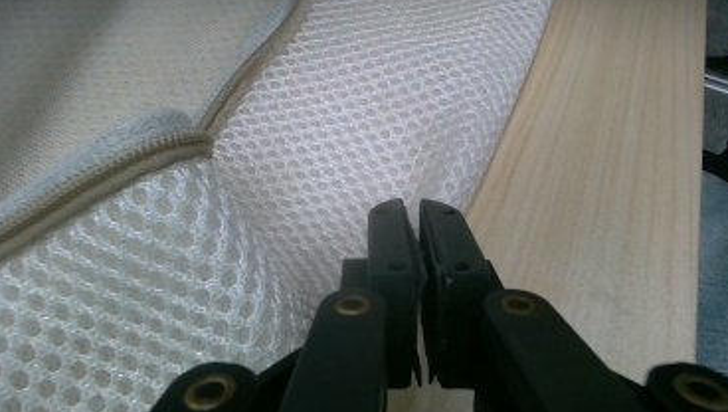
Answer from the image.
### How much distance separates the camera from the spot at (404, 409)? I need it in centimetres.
It's roughly 10.0 cm from the lens.

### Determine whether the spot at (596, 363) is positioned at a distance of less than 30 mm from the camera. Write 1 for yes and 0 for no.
0

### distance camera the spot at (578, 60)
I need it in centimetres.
Roughly 15.4 cm from the viewpoint.

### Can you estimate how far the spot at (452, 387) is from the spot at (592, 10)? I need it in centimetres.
roughly 15.9 cm

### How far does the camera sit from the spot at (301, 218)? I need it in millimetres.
About 127 mm from the camera.

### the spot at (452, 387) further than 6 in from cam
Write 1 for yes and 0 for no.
0

